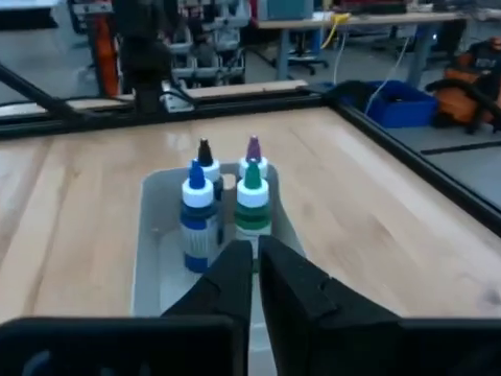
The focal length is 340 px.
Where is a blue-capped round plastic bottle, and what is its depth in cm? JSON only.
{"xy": [197, 205], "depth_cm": 29.2}
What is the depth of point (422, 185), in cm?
46.0
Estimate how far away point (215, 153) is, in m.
0.547
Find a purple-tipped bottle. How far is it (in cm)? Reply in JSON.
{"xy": [254, 155], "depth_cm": 31.2}
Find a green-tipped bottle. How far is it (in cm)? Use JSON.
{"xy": [252, 212], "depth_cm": 29.3}
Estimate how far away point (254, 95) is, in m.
0.713
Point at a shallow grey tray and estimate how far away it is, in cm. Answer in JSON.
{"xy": [163, 278], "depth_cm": 33.3}
